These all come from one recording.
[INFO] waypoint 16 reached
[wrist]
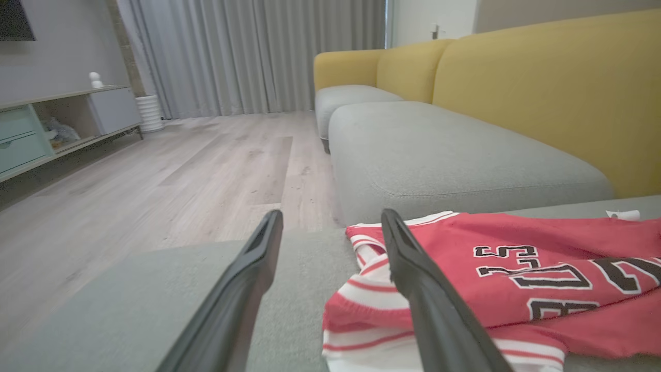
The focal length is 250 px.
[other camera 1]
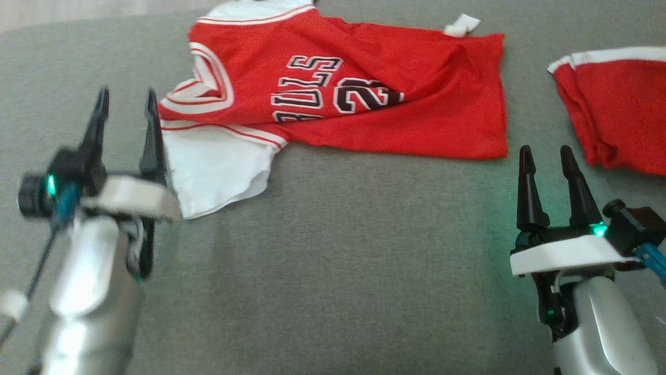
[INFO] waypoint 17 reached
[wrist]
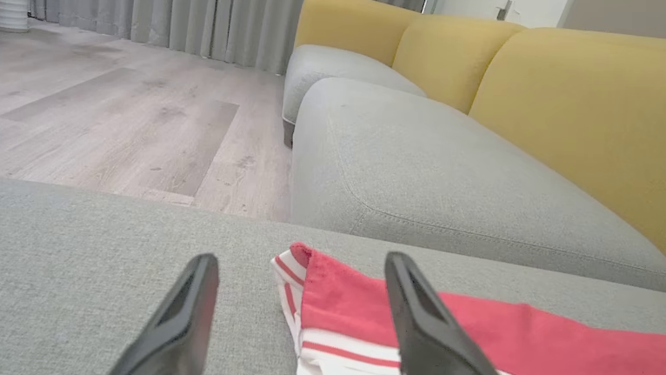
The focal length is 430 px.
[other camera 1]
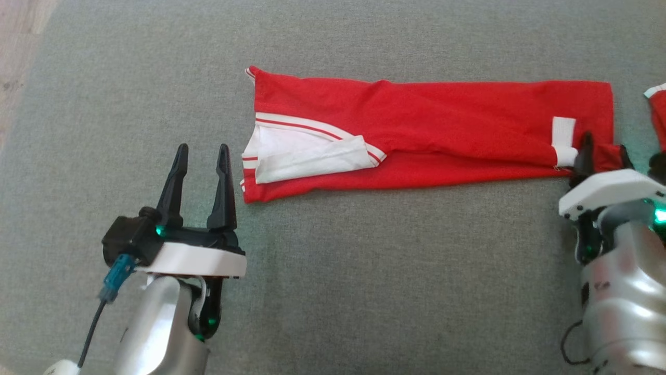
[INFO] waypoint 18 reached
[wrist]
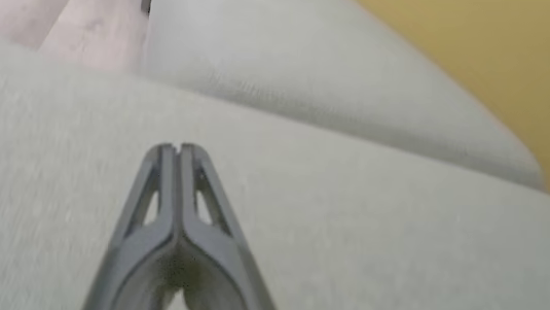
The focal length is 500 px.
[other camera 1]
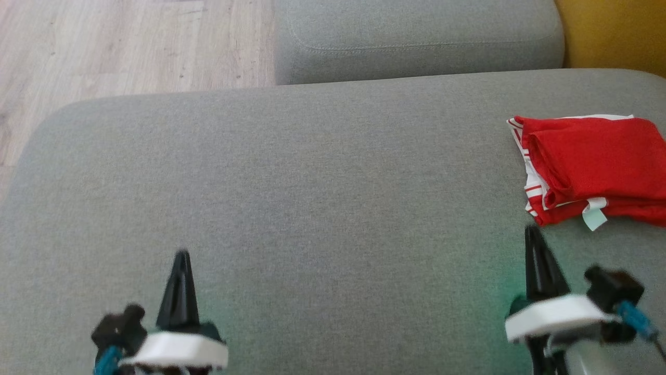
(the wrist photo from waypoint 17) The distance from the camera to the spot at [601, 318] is 35 cm.
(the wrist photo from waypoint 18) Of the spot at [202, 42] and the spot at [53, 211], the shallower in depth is the spot at [53, 211].
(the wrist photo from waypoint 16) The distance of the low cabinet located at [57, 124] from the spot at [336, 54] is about 233 cm.
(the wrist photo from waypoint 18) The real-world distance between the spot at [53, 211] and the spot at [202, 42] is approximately 50 cm.
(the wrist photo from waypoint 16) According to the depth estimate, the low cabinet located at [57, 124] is 170 cm from the camera.
